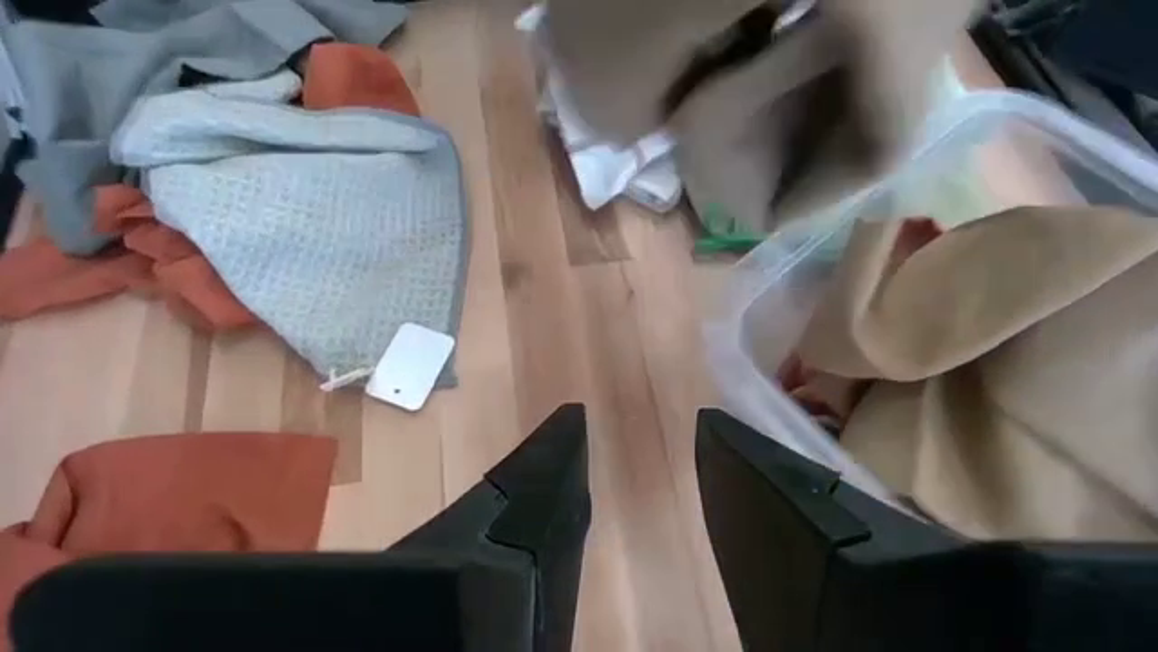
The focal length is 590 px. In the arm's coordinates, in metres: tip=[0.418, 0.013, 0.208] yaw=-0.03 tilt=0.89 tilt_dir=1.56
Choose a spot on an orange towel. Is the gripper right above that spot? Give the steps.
Orange towel: pixel (154, 265)
Going straight down, the gripper lands at: (612, 581)
Gap right in the image ≈ -0.249 m
Gap up in the image ≈ 0.150 m
Image right, in the arm's axes = (cos(yaw), sin(yaw)) = (cos(-0.03), sin(-0.03)) = (1.000, -0.030)
Image up, in the arm's axes = (-sin(yaw), cos(yaw)) = (0.030, 1.000)
Move = gap right · image right + gap up · image up = -0.249 · (1.000, -0.030) + 0.150 · (0.030, 1.000) = (-0.244, 0.157) m
Target = tip + move = (0.418, 0.013) + (-0.244, 0.157) = (0.174, 0.170) m
Length of the move = √((-0.244)² + 0.157²) = 0.290 m
Lined up (within 0.02 m)? 0.290 ≥ 0.02, so no
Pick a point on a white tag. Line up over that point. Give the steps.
White tag: pixel (417, 355)
Going straight down, the gripper lands at: (612, 581)
Gap right in the image ≈ -0.113 m
Gap up in the image ≈ 0.120 m
Image right, in the arm's axes = (cos(yaw), sin(yaw)) = (cos(-0.03), sin(-0.03)) = (1.000, -0.030)
Image up, in the arm's axes = (-sin(yaw), cos(yaw)) = (0.030, 1.000)
Move = gap right · image right + gap up · image up = -0.113 · (1.000, -0.030) + 0.120 · (0.030, 1.000) = (-0.109, 0.123) m
Target = tip + move = (0.418, 0.013) + (-0.109, 0.123) = (0.309, 0.136) m
Length of the move = √((-0.109)² + 0.123²) = 0.164 m
Lined up to begin with (within 0.02 m)? 0.164 ≥ 0.02, so no
